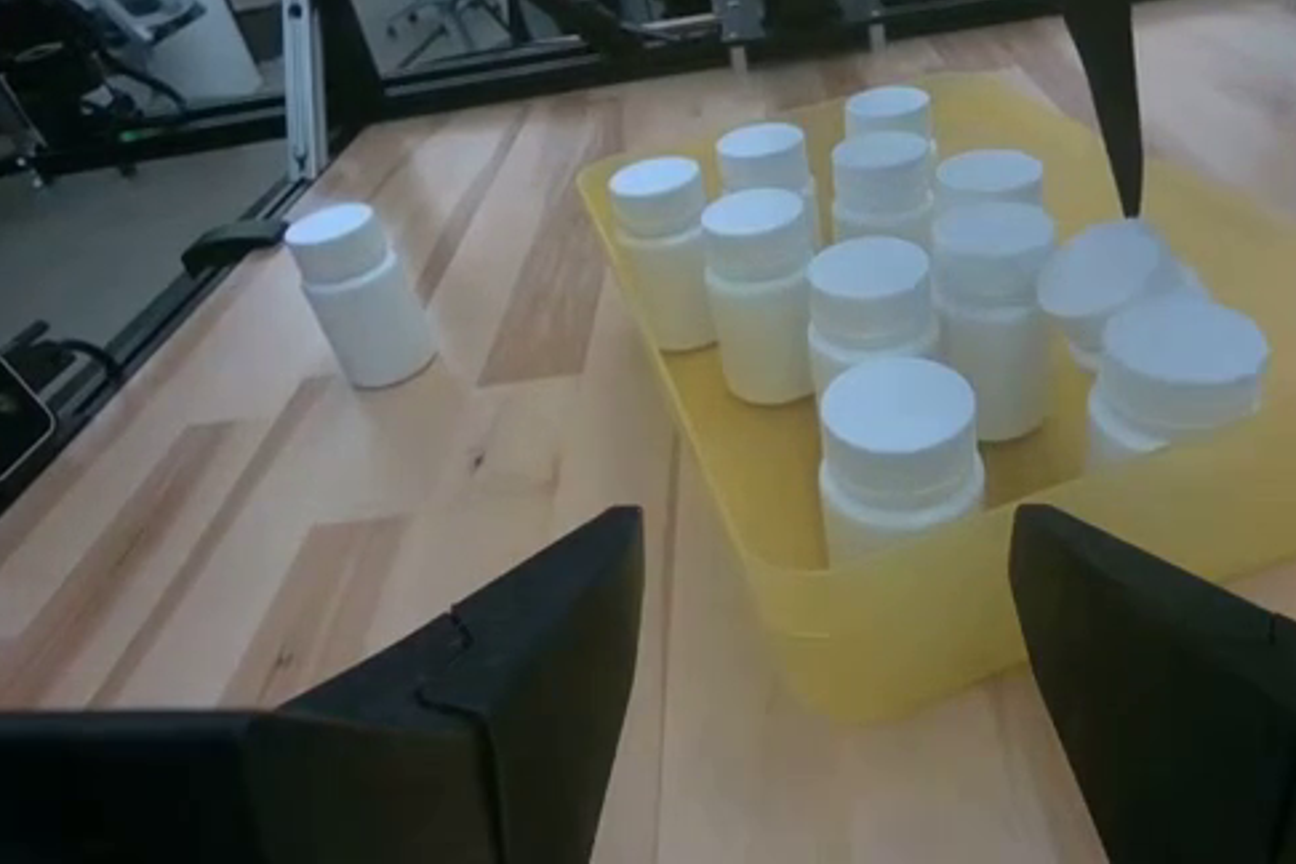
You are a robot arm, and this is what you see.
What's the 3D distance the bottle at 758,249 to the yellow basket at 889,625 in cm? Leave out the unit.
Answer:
14.0
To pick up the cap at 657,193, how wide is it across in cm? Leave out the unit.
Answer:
3.3
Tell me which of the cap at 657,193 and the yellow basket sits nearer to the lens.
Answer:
yellow basket
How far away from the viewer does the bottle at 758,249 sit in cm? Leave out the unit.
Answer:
28.5
